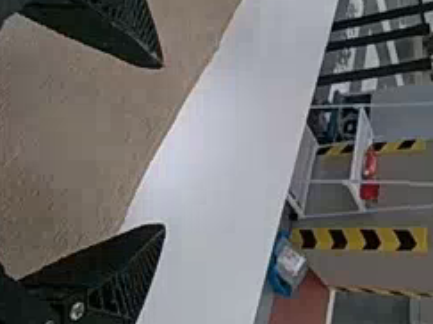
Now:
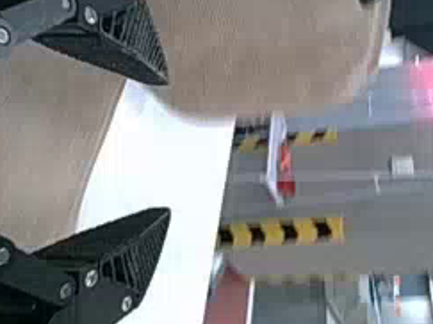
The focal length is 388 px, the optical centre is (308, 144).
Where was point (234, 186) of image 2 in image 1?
[317, 189]
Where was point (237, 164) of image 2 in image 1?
[322, 168]
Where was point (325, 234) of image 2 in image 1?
[408, 245]
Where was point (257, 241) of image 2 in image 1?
[339, 247]
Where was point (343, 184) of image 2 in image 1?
[429, 195]
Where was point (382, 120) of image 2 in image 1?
out of view
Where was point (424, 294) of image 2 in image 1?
out of view
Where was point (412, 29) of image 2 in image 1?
out of view
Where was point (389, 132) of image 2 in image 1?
out of view
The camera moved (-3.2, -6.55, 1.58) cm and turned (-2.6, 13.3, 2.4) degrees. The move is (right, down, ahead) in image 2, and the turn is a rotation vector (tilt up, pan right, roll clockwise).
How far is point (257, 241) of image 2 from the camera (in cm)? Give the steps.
Same point in image 1: (339, 247)
Lens distortion: small
With the camera's turn undone = (339, 247) rotated by (2.6, -13.3, -2.4) degrees = (253, 229)
Shift in y = 229 - 241 = -12 px
Pixels from centre = 229 - 144 = 85 px
Depth = (focal length * move down - pixels from centre * move ahead) / shift = (388 * (-6.55) - 85 * 1.58) / (-12) = (-2541.4 - 134.3) / (-12) = -2675.7 / (-12) = 223.0 cm
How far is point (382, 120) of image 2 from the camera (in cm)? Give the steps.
Same point in image 1: out of view, so can't triangulate
Depth ~ 245.2 cm
